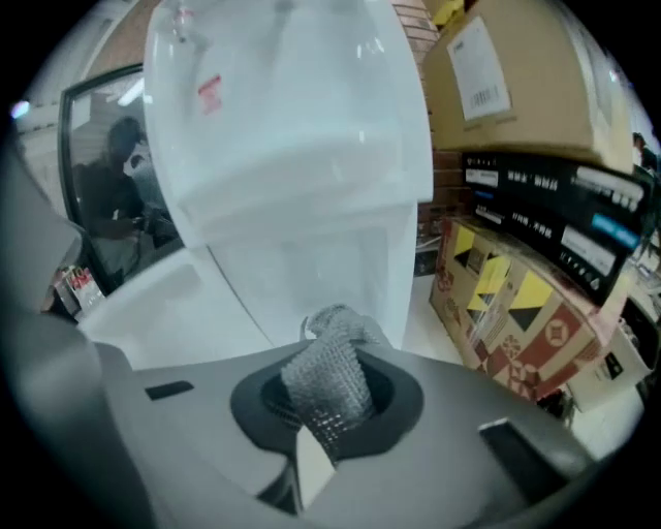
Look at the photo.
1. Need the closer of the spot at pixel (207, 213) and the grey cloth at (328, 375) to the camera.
the grey cloth at (328, 375)
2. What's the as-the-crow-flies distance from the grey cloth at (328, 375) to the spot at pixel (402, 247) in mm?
208 millimeters
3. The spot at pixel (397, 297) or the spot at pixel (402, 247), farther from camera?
the spot at pixel (397, 297)
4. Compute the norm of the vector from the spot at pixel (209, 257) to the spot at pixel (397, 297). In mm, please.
323 millimeters
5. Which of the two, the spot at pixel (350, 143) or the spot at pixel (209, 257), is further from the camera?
the spot at pixel (209, 257)
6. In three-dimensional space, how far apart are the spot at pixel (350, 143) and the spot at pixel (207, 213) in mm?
191 millimeters
